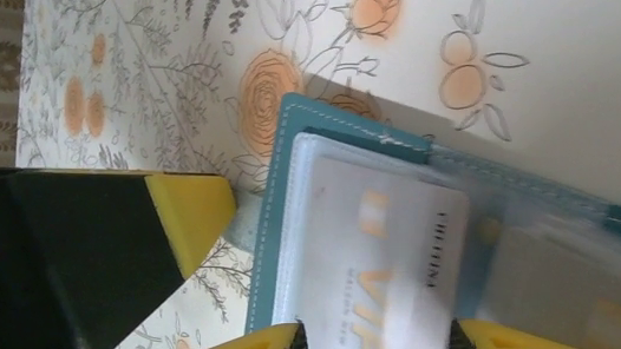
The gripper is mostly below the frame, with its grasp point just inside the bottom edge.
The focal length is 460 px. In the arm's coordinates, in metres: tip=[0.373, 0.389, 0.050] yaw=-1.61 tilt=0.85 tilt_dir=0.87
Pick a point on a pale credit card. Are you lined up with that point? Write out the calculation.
Pale credit card: pixel (383, 261)
Spot straight below the gripper: (433, 320)
Error right in the picture ≈ -0.014 m
Error up in the picture ≈ 0.012 m
Picture right, in the arm's axes = (cos(yaw), sin(yaw)) = (cos(-1.61), sin(-1.61)) = (-0.039, -0.999)
Picture up, in the arm's axes = (-sin(yaw), cos(yaw)) = (0.999, -0.039)
Move = error right × picture right + error up × picture up = -0.014 × (-0.039, -0.999) + 0.012 × (0.999, -0.039) = (0.013, 0.014) m
Target = tip + move = (0.373, 0.389) + (0.013, 0.014) = (0.386, 0.403) m
Distance to move = √(0.013² + 0.014²) = 0.019 m
Lined up (within 0.02 m)? 0.019 < 0.02, so yes
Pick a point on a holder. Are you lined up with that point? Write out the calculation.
Holder: pixel (270, 228)
Spot straight below the gripper: (433, 320)
Error right in the picture ≈ -0.065 m
Error up in the picture ≈ 0.018 m
Picture right, in the arm's axes = (cos(yaw), sin(yaw)) = (cos(-1.61), sin(-1.61)) = (-0.039, -0.999)
Picture up, in the arm's axes = (-sin(yaw), cos(yaw)) = (0.999, -0.039)
Move = error right × picture right + error up × picture up = -0.065 × (-0.039, -0.999) + 0.018 × (0.999, -0.039) = (0.021, 0.064) m
Target = tip + move = (0.373, 0.389) + (0.021, 0.064) = (0.394, 0.453) m
Distance to move = √(0.021² + 0.064²) = 0.067 m
Lined up (within 0.02 m)? 0.067 ≥ 0.02, so no
